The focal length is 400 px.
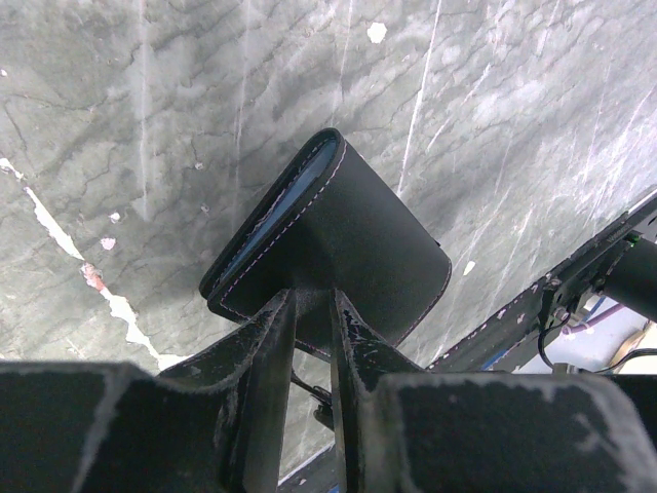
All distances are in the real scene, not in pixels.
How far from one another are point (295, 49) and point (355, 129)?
38mm

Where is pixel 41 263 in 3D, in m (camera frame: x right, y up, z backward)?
(-0.081, -0.004, -0.113)

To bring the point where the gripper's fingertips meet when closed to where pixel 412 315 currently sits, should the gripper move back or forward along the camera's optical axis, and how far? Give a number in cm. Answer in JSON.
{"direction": "forward", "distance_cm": 4.2}

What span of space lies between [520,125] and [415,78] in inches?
3.40

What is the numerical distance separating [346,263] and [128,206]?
75 mm

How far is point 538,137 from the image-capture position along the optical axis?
0.739 ft

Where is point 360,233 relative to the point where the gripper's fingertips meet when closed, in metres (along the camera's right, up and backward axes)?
(0.011, 0.024, 0.002)

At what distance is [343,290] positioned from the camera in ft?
0.513

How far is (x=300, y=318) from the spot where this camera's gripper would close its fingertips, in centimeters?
1.4

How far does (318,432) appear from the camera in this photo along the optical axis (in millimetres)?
247

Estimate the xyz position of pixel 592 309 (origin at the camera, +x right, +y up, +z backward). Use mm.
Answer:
(281, -64, -421)

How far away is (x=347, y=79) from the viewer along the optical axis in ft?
0.458

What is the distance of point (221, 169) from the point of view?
0.130 meters

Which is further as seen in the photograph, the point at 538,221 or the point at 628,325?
the point at 628,325

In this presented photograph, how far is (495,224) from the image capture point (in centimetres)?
24.5

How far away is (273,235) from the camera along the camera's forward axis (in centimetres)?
13.1

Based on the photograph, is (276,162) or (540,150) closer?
(276,162)

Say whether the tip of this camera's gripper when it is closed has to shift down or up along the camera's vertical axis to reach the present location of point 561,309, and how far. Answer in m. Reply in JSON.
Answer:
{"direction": "down", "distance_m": 0.035}

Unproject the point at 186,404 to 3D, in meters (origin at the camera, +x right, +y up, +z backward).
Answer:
(-0.015, -0.017, -0.043)

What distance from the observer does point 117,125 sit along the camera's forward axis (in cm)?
10.7

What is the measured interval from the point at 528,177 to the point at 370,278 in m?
0.141

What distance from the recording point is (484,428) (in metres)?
0.031

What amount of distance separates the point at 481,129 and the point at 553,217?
13.2 cm

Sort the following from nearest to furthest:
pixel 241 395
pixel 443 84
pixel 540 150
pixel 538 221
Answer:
pixel 241 395 < pixel 443 84 < pixel 540 150 < pixel 538 221

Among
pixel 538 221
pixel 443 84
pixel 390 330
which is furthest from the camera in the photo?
pixel 538 221

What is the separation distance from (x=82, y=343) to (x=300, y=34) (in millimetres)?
122
